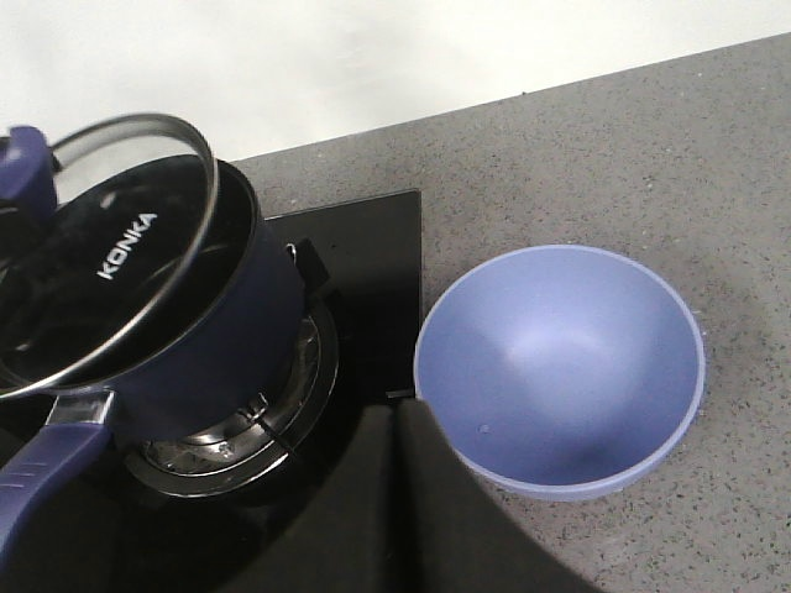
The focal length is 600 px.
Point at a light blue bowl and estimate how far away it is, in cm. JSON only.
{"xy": [561, 357], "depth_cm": 39.0}
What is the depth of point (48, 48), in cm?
54.3
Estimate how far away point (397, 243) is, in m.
0.502
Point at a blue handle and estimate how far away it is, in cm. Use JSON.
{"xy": [62, 450], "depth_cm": 28.8}
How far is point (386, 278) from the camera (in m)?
0.482
